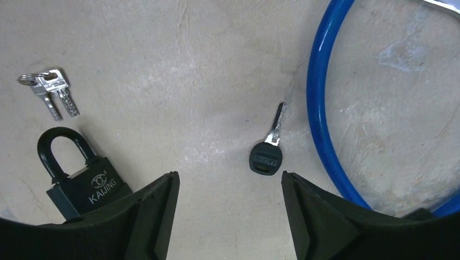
After spinning the image a full circle, would the padlock lie right or left of centre?
Answer:
left
Which way should the wrist shift in the image, left or right, to go from hovering above the padlock to hovering above the key seen at (266, 156)?
Answer:
right
